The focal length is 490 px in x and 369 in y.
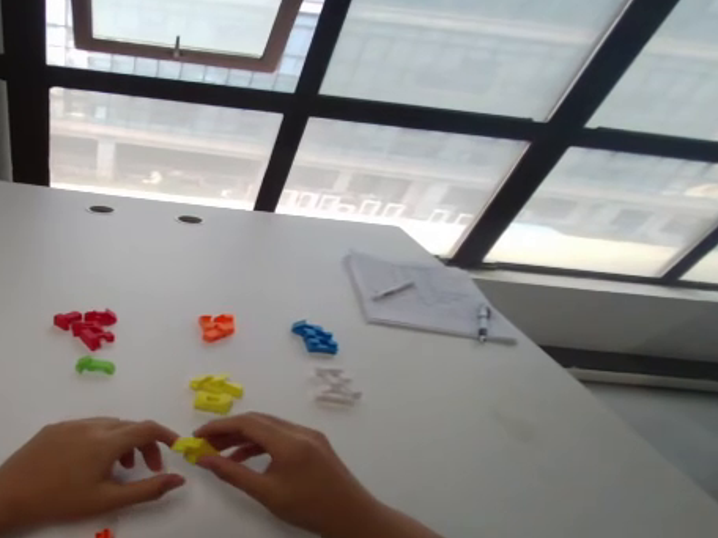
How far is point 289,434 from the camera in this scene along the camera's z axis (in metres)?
0.344

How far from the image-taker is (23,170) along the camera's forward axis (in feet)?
4.833

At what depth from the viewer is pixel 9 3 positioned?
122.2 centimetres

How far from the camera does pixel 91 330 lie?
516 mm

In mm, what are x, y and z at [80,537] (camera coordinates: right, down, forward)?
(-181, 250, 275)

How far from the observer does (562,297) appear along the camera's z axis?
6.789ft

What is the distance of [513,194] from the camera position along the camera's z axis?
206.2 centimetres

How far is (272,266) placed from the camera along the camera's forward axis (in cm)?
92.0

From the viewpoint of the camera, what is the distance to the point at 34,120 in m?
1.363

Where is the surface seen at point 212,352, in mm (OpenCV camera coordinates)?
(-173, 136, 593)

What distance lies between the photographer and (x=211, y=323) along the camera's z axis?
627 millimetres

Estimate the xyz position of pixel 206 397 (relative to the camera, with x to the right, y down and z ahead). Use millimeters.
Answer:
(-142, 168, 465)
